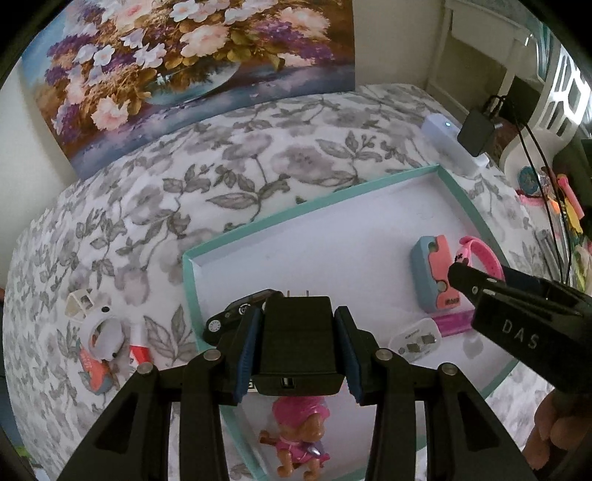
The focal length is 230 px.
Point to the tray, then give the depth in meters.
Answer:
(374, 207), 0.220 meters

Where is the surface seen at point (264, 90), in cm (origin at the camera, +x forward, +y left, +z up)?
(30.7, 5.2, 27.6)

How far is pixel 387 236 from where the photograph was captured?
0.680 feet

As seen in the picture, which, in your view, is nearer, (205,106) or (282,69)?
(282,69)

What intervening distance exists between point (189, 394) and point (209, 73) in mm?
401

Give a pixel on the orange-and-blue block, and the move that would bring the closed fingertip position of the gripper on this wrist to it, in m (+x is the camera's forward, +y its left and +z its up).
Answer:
(435, 276), offset (0.038, -0.121, 0.016)

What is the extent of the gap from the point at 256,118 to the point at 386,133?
199 millimetres

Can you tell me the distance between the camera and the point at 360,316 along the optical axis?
0.18 m

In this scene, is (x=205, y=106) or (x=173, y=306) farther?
(x=205, y=106)

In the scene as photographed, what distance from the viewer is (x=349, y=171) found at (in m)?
0.25

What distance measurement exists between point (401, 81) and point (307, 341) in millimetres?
585

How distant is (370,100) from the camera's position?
32.0 cm

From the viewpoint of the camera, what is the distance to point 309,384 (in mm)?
87

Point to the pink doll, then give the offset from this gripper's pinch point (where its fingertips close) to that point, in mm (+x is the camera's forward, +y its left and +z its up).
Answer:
(300, 437), offset (-17, -4, -85)

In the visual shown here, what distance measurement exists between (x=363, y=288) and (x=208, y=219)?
171 millimetres

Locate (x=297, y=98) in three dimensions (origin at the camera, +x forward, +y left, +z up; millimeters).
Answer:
(327, -4, 270)

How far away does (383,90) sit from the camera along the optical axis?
0.34 metres

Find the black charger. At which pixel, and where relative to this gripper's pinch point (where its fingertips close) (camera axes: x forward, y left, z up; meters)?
(298, 340), offset (-0.036, -0.002, -0.003)

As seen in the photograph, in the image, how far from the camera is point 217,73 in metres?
0.26

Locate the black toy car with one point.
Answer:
(237, 318)

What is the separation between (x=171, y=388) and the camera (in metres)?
0.06

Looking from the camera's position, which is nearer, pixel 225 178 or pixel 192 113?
pixel 225 178
